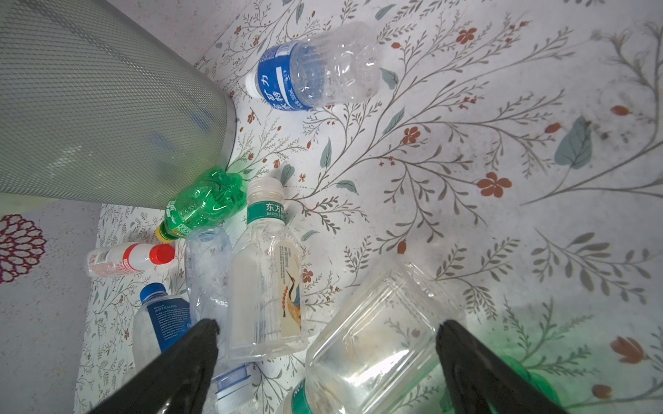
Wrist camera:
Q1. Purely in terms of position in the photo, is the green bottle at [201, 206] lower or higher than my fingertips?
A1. The green bottle at [201, 206] is higher in the photo.

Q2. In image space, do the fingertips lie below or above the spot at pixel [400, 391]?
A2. The fingertips appear above the spot at pixel [400, 391] in the photo.

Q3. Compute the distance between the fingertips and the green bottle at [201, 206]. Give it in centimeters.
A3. My estimate: 25.6 cm.

